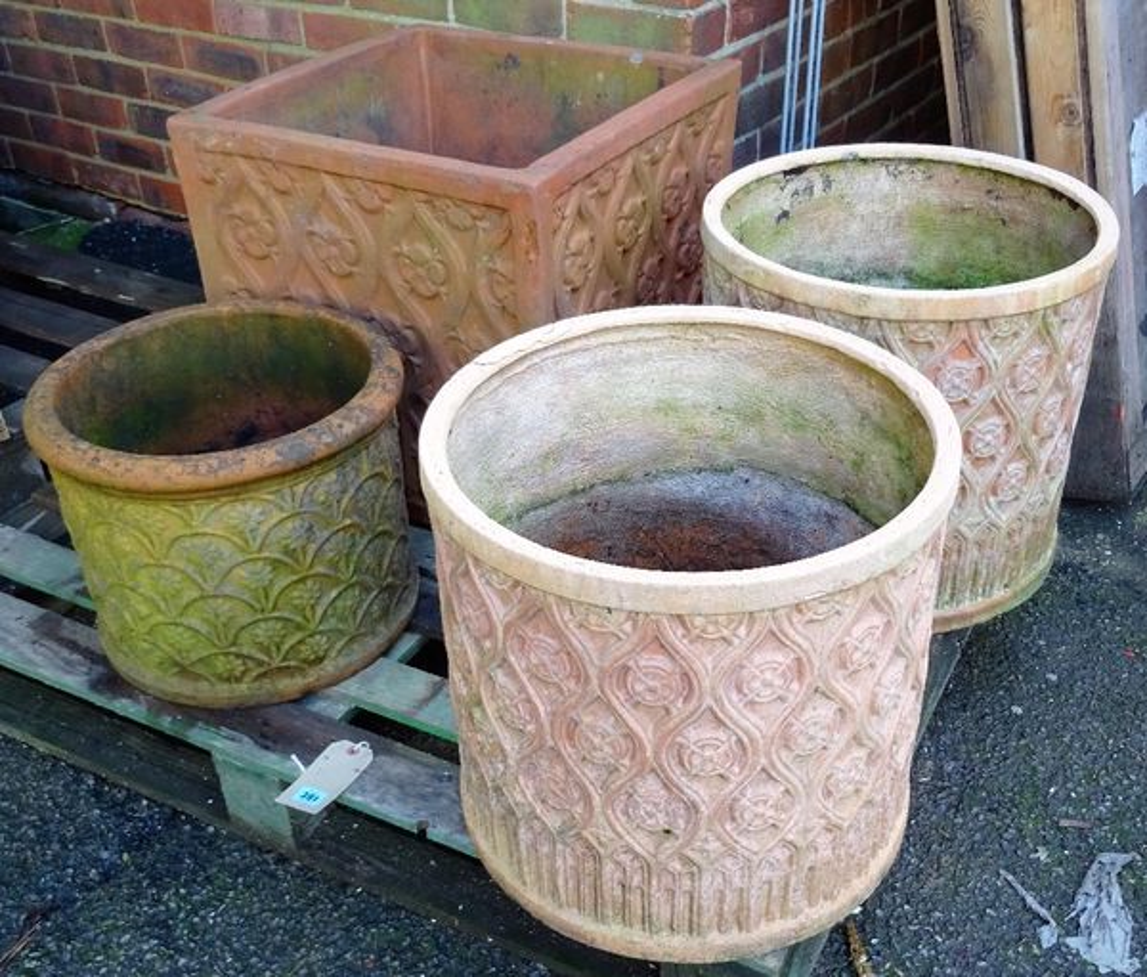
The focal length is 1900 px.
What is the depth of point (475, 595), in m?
1.967
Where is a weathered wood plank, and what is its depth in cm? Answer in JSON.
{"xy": [394, 698], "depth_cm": 254.1}
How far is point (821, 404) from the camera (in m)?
2.248
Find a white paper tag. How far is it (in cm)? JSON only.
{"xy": [327, 777], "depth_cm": 242.1}
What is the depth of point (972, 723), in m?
2.704
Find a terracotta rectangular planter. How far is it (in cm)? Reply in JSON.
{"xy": [461, 186], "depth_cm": 244.9}
